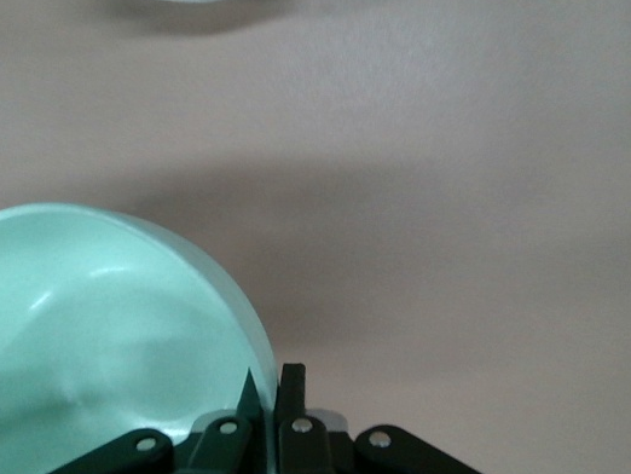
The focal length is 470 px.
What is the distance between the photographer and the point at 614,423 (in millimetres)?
294

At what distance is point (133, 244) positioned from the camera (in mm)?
175

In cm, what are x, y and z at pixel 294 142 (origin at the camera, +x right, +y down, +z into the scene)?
(-1.2, -5.3, 25.7)

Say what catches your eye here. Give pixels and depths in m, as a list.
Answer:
- green bowl (63, 336): 0.188 m

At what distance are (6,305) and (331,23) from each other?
0.199 m

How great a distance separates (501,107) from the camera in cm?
25.4

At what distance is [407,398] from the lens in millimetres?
290

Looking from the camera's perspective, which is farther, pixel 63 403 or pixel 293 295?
pixel 293 295

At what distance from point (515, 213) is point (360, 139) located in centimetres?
9.8

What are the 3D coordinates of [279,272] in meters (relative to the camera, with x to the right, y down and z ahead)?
(-0.021, 0.020, 0.273)

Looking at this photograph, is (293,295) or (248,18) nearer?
(248,18)

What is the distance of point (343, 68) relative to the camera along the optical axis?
0.249m

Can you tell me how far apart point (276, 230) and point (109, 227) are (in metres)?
0.114

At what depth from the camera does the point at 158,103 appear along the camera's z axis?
252 mm

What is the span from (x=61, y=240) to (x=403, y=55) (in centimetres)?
18.9

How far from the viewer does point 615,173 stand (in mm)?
262

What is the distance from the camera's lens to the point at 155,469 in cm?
10.7

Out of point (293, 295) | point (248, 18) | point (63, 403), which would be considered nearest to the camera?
point (63, 403)
